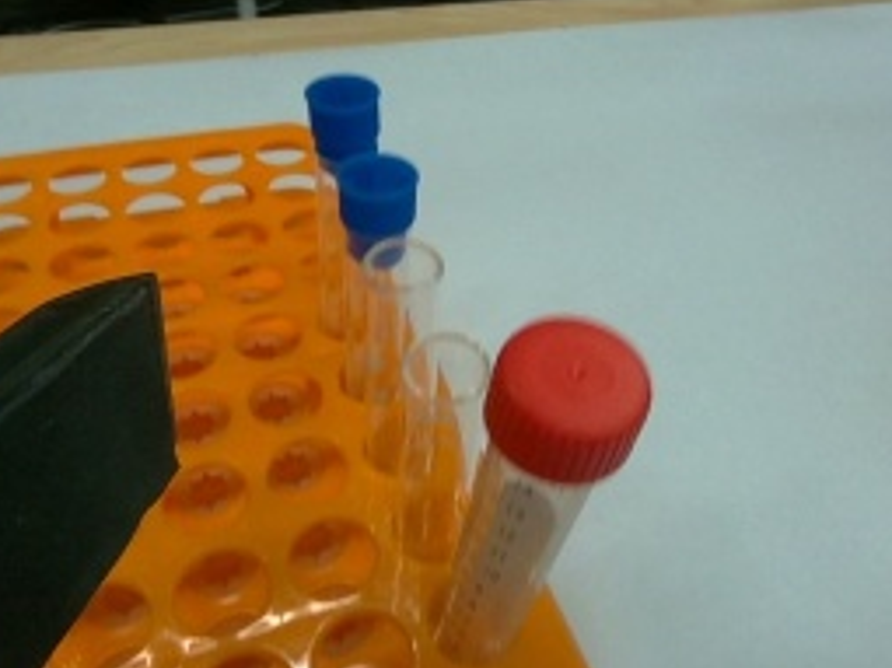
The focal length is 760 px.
- What's the depth of the red cap in this frame? Roughly is fine.
- around 97 mm
- How wide is the red cap from the gripper's point of view? Roughly is fine.
- around 21 mm
